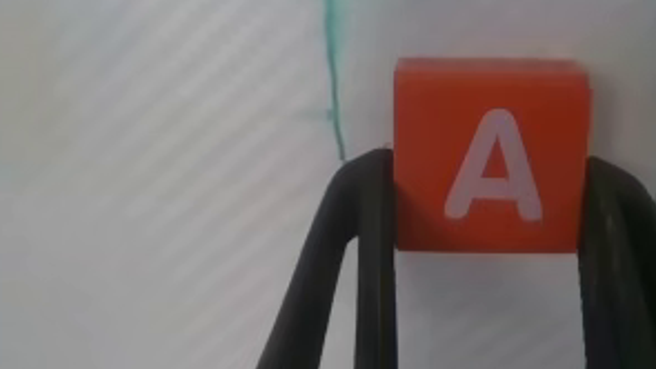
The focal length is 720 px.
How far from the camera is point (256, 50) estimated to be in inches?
5.09

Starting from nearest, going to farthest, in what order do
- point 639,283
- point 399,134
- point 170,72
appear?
point 639,283 < point 399,134 < point 170,72

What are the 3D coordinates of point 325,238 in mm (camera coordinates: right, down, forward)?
(0, 8, 108)

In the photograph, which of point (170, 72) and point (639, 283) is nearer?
point (639, 283)

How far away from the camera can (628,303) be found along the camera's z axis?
0.281 ft

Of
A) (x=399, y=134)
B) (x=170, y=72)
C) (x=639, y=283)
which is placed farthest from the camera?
(x=170, y=72)

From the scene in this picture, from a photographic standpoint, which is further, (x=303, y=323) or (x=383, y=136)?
(x=383, y=136)

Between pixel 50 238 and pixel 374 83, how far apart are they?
2.78 inches

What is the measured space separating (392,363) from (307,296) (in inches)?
0.62

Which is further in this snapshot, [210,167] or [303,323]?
[210,167]

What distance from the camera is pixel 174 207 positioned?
14.1 cm

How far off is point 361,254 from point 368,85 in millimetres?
37

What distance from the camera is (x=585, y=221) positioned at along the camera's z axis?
0.11 metres

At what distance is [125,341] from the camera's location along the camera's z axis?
0.495ft

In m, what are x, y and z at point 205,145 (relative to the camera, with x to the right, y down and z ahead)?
(-0.022, -0.007, 0.136)

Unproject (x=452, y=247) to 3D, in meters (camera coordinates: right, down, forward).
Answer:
(0.020, 0.010, 0.115)

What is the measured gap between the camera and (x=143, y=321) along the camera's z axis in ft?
0.49

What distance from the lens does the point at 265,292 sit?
0.14 meters

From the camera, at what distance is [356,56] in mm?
126

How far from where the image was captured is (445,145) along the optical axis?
4.38 inches

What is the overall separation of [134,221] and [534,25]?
8.2cm

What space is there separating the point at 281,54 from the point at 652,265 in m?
0.07
